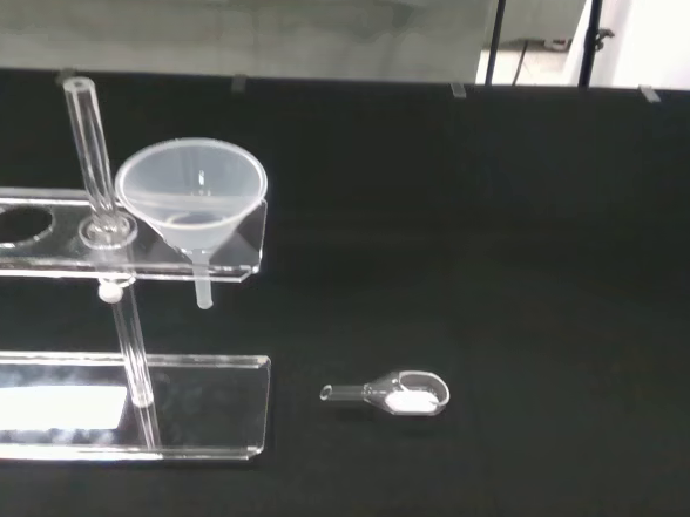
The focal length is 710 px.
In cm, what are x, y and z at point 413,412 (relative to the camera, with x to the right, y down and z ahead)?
(5.6, 12.6, 58.9)

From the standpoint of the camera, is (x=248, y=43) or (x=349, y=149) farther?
(x=248, y=43)

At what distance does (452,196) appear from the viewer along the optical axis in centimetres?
82.2

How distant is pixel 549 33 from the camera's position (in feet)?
8.049

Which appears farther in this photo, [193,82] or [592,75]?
[592,75]

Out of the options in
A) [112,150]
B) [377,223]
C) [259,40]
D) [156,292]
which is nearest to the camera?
[156,292]

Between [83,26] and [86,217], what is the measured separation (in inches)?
38.36

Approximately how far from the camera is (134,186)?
44.6cm

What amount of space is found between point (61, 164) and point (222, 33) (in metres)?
0.592

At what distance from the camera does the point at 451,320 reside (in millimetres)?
673

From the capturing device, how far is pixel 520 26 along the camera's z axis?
95.74 inches

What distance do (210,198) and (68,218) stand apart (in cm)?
9.1

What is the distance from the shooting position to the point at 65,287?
67.5 cm

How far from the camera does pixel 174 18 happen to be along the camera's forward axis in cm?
130.0

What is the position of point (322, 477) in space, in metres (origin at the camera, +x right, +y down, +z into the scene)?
(-0.017, 0.165, 0.543)

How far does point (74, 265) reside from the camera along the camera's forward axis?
1.442 feet

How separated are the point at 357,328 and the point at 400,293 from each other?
0.065 meters

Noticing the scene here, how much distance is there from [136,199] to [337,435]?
0.818 feet

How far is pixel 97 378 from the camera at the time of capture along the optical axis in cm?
59.7

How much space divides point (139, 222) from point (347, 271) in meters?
0.288

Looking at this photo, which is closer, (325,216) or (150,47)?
(325,216)

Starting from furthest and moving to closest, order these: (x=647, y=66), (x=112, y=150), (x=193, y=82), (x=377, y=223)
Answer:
(x=647, y=66)
(x=193, y=82)
(x=112, y=150)
(x=377, y=223)

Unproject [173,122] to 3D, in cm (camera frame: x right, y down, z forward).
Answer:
(-21.5, -17.1, 90.1)
